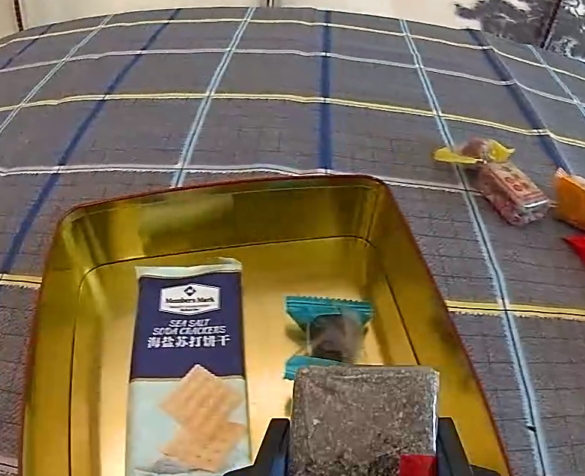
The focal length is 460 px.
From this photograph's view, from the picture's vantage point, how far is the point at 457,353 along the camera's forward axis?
0.17 metres

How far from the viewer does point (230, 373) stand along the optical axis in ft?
0.64

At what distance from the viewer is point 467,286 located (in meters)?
0.26

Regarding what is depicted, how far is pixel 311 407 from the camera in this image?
0.10m

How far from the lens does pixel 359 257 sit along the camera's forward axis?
0.27 m

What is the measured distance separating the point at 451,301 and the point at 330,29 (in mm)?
422

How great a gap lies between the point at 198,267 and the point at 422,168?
0.617 feet

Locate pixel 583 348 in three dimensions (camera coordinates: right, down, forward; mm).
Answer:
(171, 61, 228)

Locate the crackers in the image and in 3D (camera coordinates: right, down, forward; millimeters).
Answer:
(194, 378), at (-44, 60, 192)

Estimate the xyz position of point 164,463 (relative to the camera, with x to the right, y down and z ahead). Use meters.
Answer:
(-0.054, 0.087, 0.164)

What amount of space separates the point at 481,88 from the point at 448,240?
25.8cm

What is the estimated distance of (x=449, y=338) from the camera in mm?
180

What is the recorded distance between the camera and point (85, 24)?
0.57 meters

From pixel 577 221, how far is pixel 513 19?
585mm

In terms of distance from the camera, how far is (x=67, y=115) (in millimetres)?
384

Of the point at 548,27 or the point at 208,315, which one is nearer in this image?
the point at 208,315

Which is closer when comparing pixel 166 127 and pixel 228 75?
pixel 166 127

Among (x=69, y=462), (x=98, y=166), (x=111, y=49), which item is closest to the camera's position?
(x=69, y=462)
